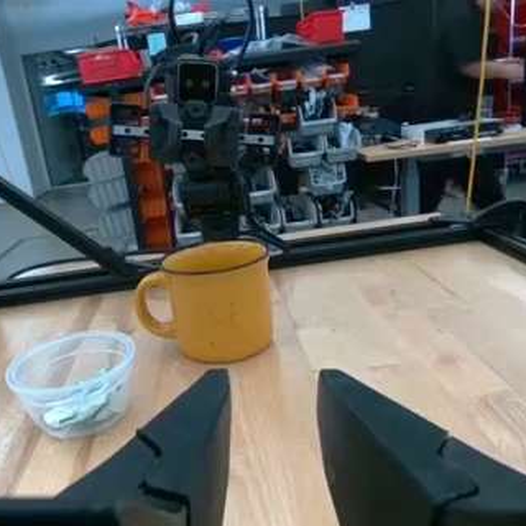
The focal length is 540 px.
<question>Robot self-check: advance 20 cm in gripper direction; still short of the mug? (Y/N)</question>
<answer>Y</answer>
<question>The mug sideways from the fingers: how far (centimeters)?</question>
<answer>left: 1.9</answer>
